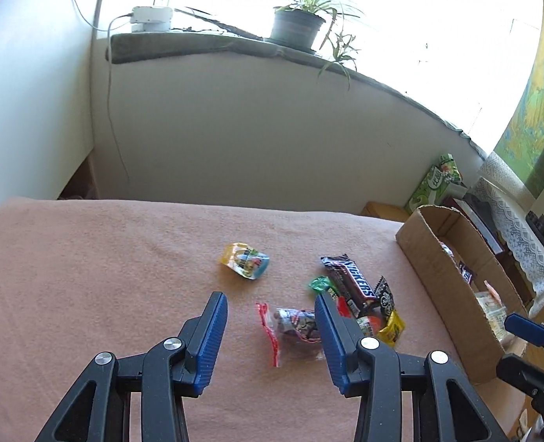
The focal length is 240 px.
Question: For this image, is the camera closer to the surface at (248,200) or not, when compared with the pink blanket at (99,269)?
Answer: no

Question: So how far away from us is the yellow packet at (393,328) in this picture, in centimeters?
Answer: 20.1

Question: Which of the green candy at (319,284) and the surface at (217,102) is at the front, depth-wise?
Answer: green candy at (319,284)

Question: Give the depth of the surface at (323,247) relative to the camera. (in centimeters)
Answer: 28.0

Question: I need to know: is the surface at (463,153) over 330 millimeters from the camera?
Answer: yes

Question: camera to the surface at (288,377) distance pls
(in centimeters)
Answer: 16.2

